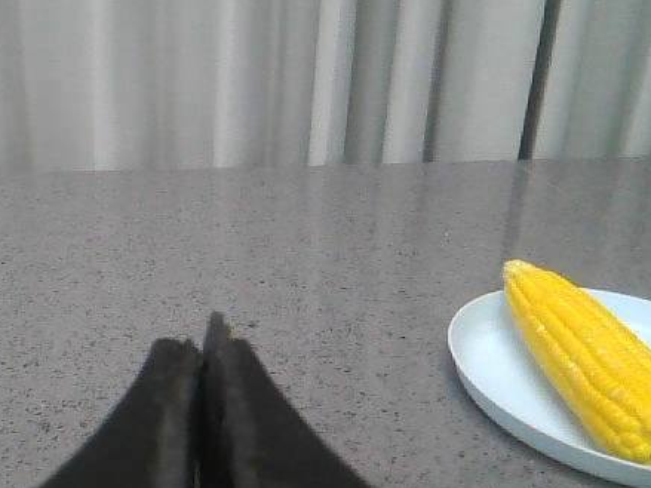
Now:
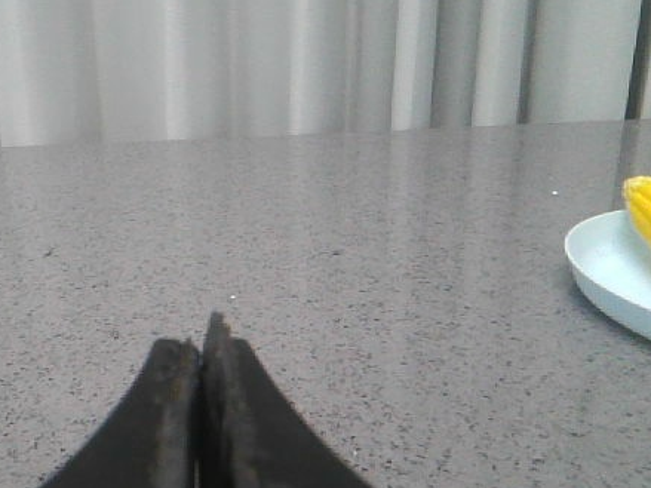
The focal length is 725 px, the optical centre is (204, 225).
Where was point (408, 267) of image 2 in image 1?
[315, 344]
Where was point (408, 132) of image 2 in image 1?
[324, 168]
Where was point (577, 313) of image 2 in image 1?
[455, 401]
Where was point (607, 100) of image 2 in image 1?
[503, 137]
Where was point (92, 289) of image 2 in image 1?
[25, 370]
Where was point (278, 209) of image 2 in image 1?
[200, 266]
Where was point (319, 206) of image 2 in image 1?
[239, 264]
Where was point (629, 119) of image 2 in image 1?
[522, 159]
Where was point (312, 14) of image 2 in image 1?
[236, 53]
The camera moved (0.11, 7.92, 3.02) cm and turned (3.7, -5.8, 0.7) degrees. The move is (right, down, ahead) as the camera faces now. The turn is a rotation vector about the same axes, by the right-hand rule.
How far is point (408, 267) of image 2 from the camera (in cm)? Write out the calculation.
Same point in image 1: (315, 344)
Lens distortion: small
Corrected for the turn = (315, 344) rotated by (-3.7, 5.8, -0.7) degrees = (395, 394)
Parallax in y = 394 - 267 = 127 px
Pixels from centre = 394 - 225 = 169 px
Depth = (focal length × move down - pixels from centre × move ahead) / parallax = (725 × 7.92 - 169 × 3.02) / 127 = (5742 - 510.38) / 127 = 5231.62 / 127 = 41.2 cm
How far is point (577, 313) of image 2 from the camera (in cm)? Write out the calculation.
Same point in image 1: (455, 401)
Lens distortion: small
Corrected for the turn = (455, 401) rotated by (-3.7, 5.8, -0.7) degrees = (549, 456)
Parallax in y = 456 - 313 = 143 px
Pixels from centre = 456 - 225 = 231 px
Depth = (focal length × move down - pixels from centre × move ahead) / parallax = (725 × 7.92 - 231 × 3.02) / 143 = (5742 - 697.62) / 143 = 5044.38 / 143 = 35.3 cm
